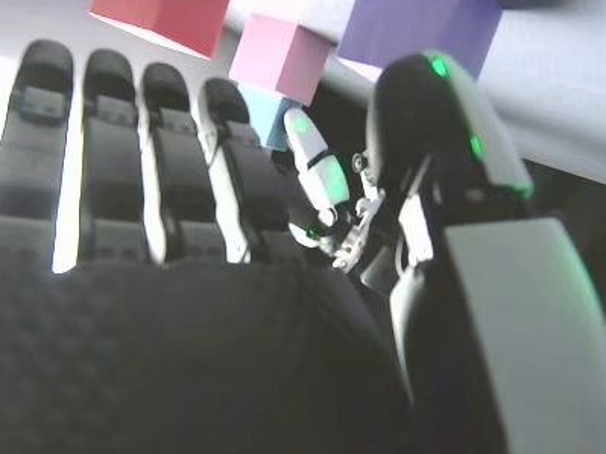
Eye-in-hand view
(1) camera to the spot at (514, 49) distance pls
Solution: 275 millimetres
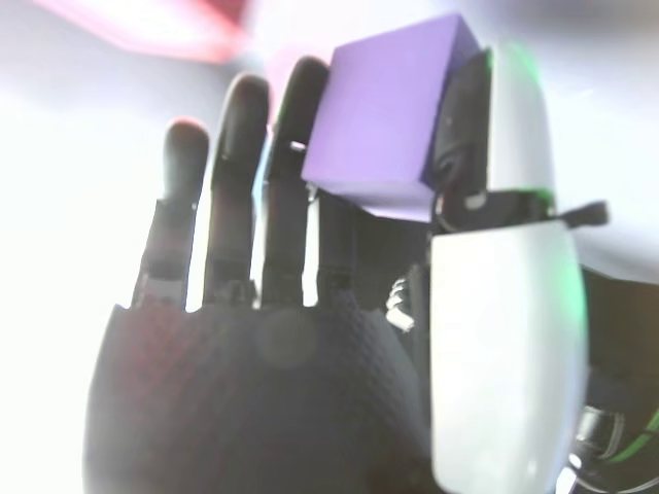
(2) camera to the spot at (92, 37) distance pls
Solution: 243 millimetres
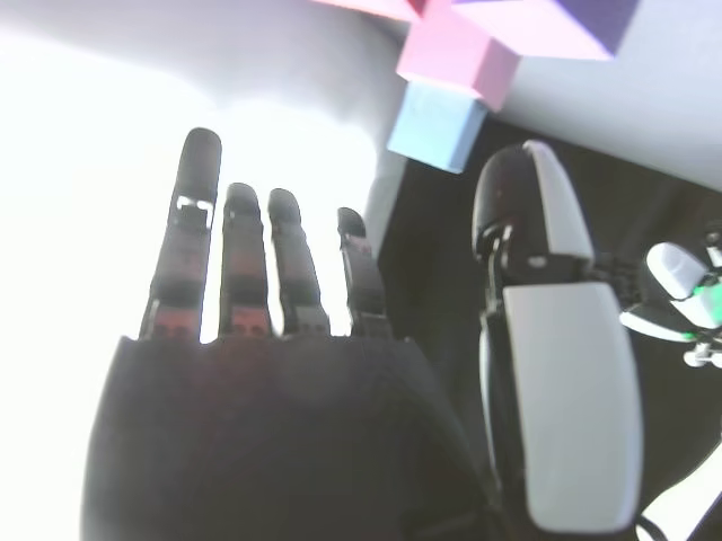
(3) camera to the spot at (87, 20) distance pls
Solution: 225 millimetres
